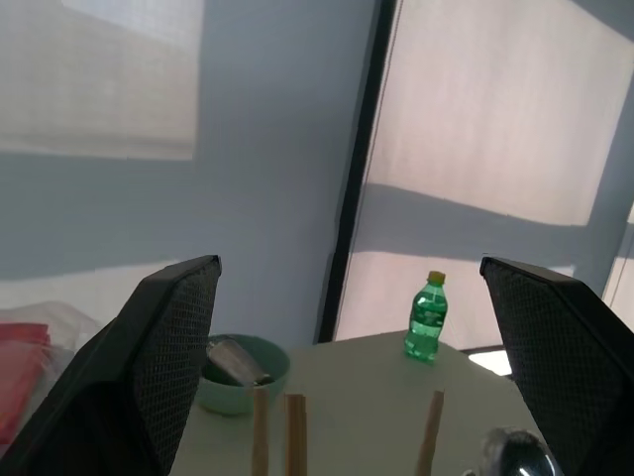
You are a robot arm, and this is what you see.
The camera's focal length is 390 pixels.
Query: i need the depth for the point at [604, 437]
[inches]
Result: About 2.5 inches.
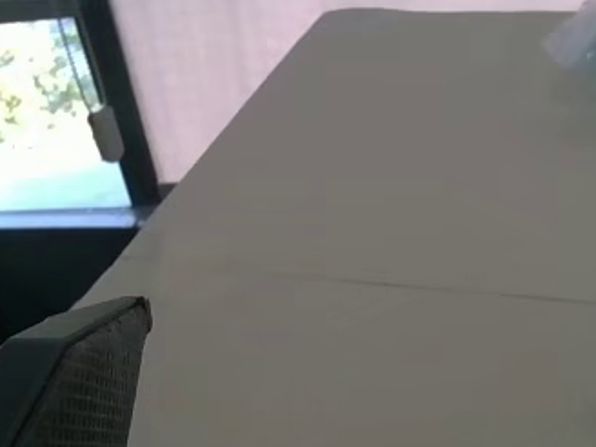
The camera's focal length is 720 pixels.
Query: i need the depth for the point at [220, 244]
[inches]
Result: About 15.7 inches.
